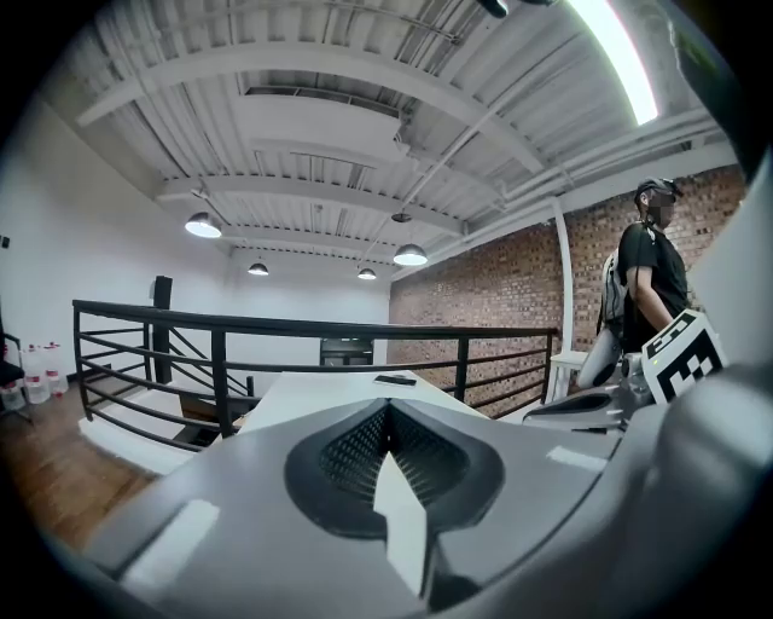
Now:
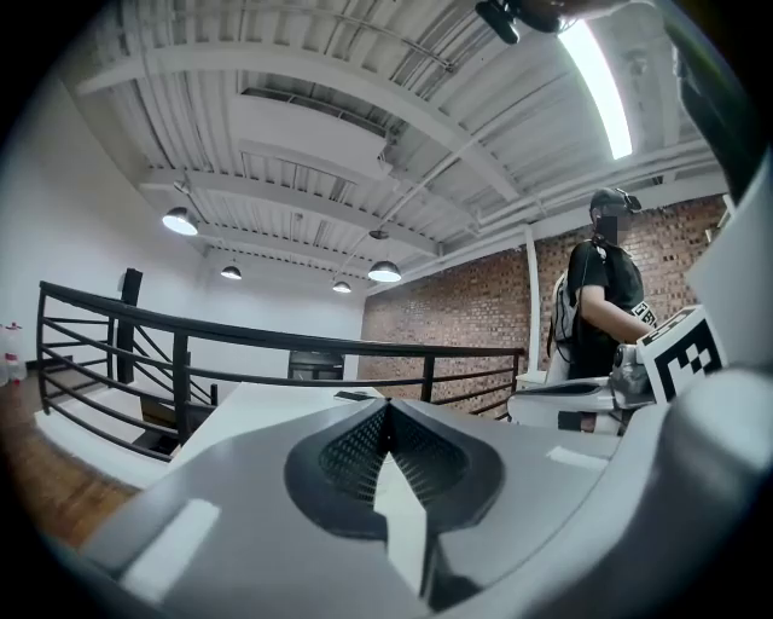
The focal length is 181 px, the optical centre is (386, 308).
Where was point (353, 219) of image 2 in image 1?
[373, 204]
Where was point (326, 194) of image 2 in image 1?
[344, 182]
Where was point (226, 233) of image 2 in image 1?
[249, 232]
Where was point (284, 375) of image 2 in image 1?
[316, 363]
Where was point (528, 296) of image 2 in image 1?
[560, 273]
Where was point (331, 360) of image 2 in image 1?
[361, 347]
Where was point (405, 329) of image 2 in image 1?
[433, 312]
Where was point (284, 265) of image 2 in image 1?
[308, 257]
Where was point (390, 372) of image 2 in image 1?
[420, 356]
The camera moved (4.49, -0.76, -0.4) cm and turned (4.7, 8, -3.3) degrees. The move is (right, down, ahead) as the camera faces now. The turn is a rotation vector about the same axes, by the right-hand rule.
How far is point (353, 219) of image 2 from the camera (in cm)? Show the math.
Same point in image 1: (373, 204)
Lens distortion: too large to triangulate
Depth ≈ 273.6 cm
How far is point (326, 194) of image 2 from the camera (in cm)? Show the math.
Same point in image 1: (344, 182)
Lens distortion: too large to triangulate
Depth ≈ 246.6 cm
